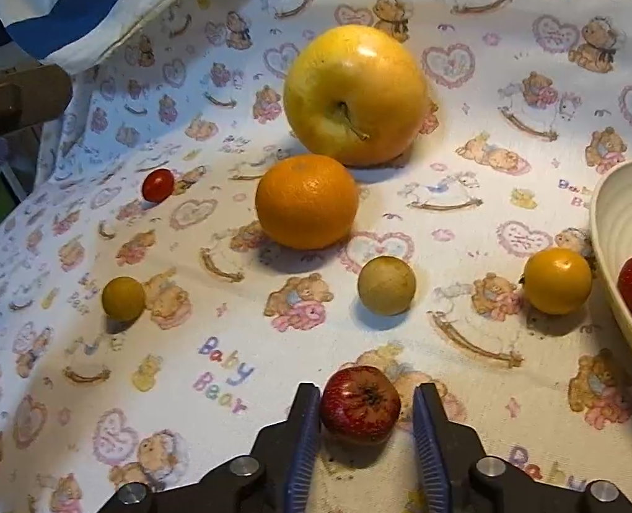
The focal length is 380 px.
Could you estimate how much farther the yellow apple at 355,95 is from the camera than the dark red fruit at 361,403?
With the dark red fruit at 361,403 set to zero depth, the yellow apple at 355,95 sits at 87 millimetres.
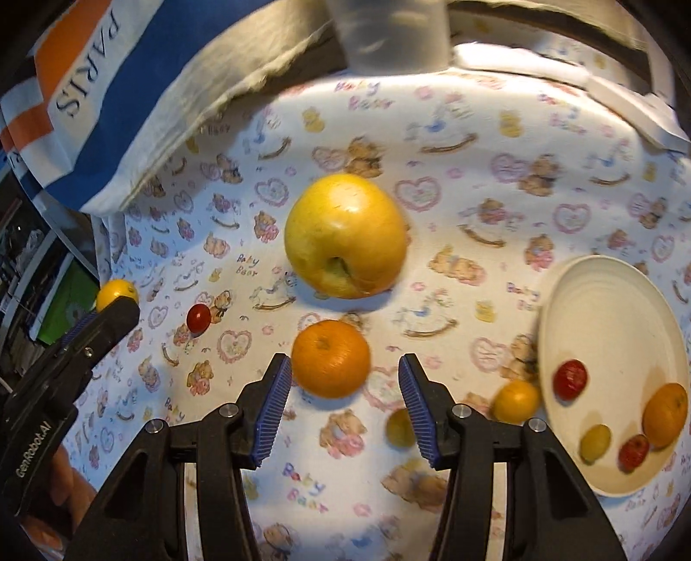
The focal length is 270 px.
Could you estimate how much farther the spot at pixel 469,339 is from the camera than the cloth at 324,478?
With the cloth at 324,478 set to zero depth, the spot at pixel 469,339 sits at 34 millimetres.
